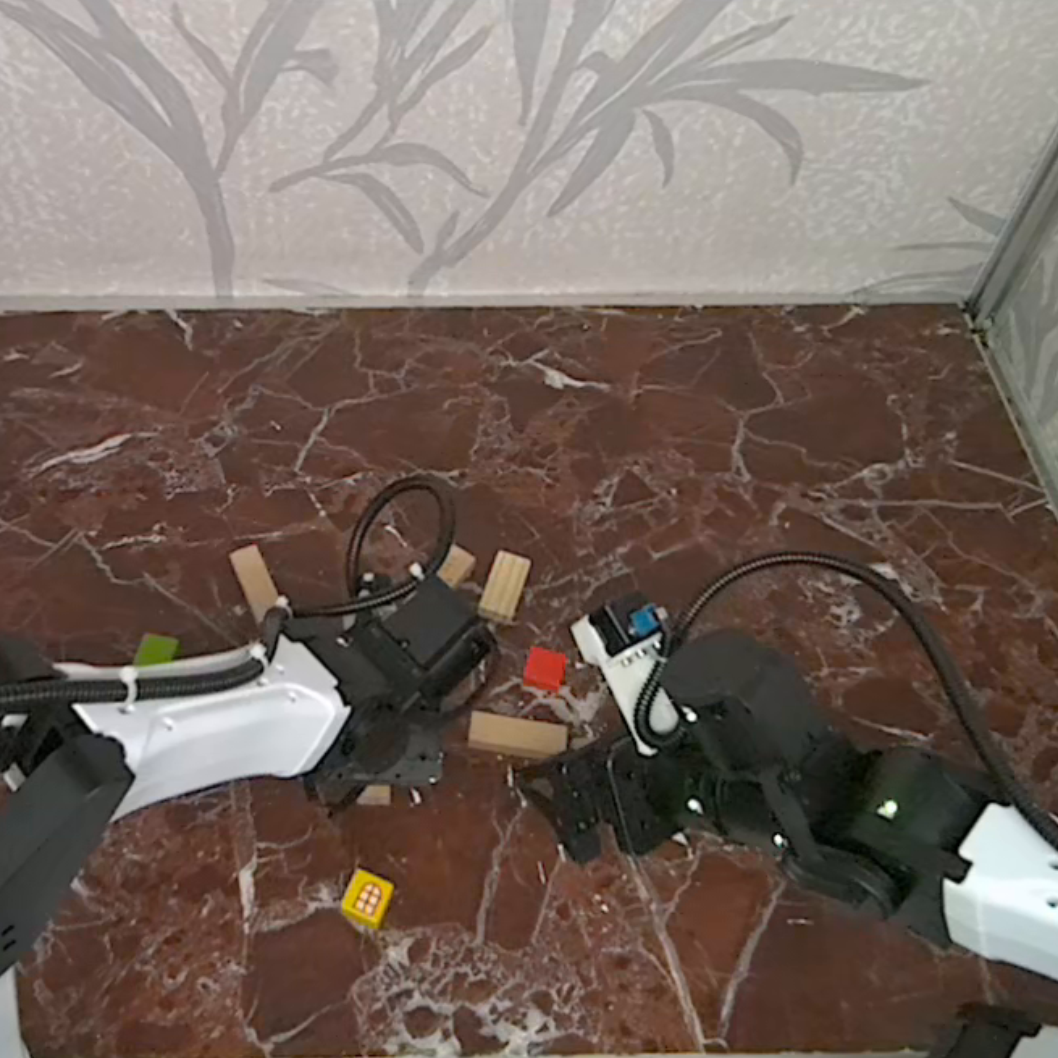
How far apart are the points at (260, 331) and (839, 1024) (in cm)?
78.0
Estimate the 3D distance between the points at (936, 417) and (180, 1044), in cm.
87.3
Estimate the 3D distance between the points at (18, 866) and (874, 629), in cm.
78.0
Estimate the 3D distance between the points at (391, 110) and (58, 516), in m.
0.484
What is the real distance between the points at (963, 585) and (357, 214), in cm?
65.6
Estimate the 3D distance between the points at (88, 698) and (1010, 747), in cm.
76.5
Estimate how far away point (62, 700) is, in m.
0.512
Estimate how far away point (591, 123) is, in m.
1.126
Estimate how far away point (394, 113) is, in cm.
111.5
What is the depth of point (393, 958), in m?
0.834
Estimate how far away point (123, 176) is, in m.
1.160
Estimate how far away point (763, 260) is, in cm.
125.5
